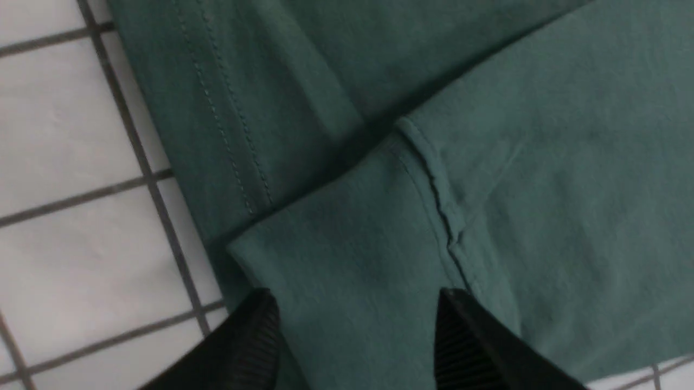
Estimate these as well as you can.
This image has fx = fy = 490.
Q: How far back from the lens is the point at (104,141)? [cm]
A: about 12.8 centimeters
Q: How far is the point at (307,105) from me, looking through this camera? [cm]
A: about 13.1 centimeters
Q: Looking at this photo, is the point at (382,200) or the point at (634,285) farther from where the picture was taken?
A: the point at (634,285)
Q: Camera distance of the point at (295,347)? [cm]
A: about 13.5 centimeters
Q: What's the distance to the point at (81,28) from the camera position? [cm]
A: about 12.3 centimeters
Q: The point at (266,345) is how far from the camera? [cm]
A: about 10.1 centimeters
